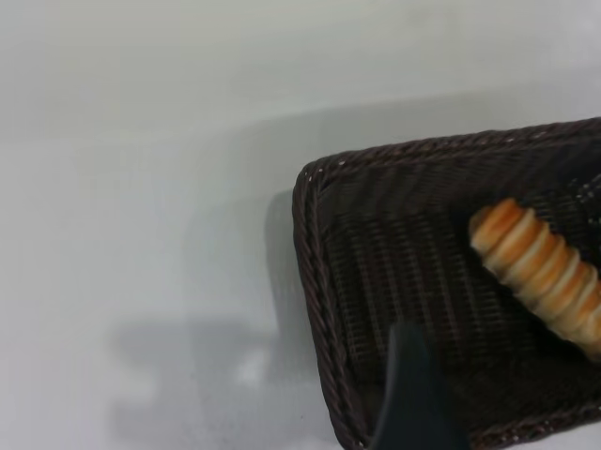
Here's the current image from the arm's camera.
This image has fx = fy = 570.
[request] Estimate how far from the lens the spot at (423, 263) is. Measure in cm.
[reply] 41.7
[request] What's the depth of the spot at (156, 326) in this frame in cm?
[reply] 39.2
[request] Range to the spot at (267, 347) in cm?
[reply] 40.2
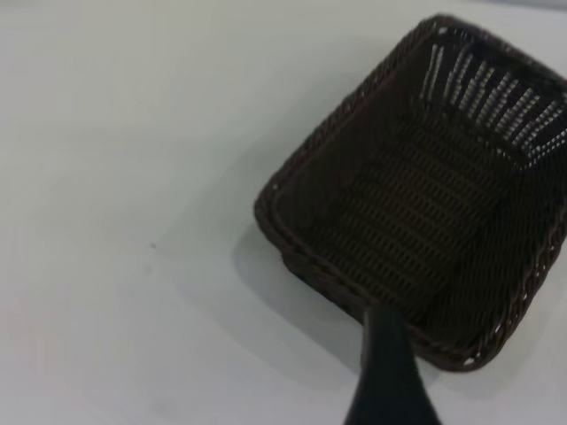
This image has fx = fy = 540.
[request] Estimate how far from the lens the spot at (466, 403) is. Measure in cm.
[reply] 40.7
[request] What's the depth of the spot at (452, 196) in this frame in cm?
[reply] 48.7
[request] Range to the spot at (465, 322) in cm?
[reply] 38.0
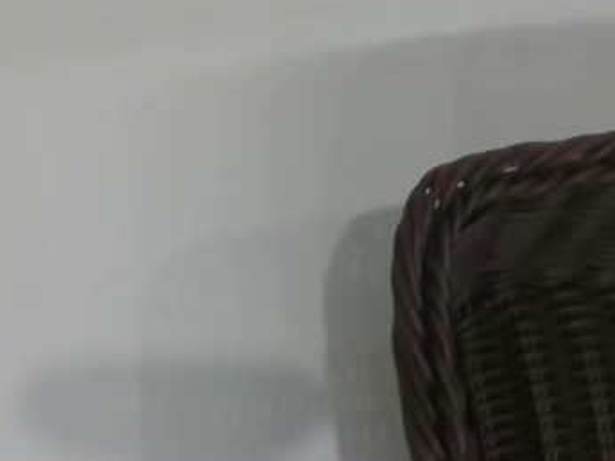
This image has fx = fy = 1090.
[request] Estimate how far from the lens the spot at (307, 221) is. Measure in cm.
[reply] 37.8
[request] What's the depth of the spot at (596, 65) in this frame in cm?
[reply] 40.4
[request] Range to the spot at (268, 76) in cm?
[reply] 39.1
